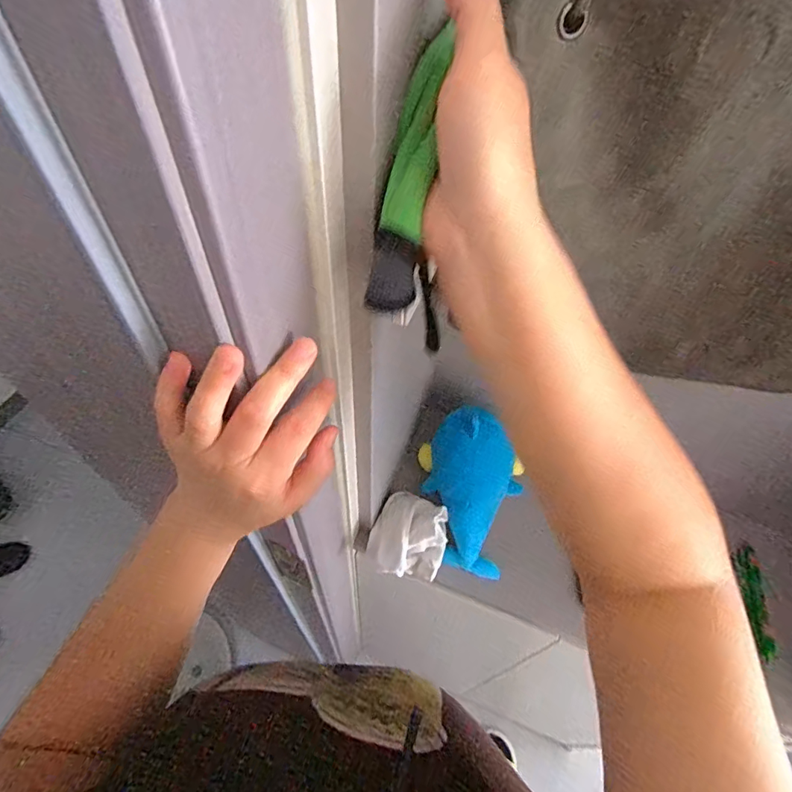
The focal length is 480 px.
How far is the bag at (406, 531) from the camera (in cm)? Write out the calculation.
Endpoints: (419, 496), (398, 577)
Physical size ≈ 10.6 cm
Apparent size = √((419 - 398)² + (577 - 496)²) = 84 px
Distance from the camera = focal length · physical size / apparent size = 480 · 10.6 / 84 = 60.6 cm
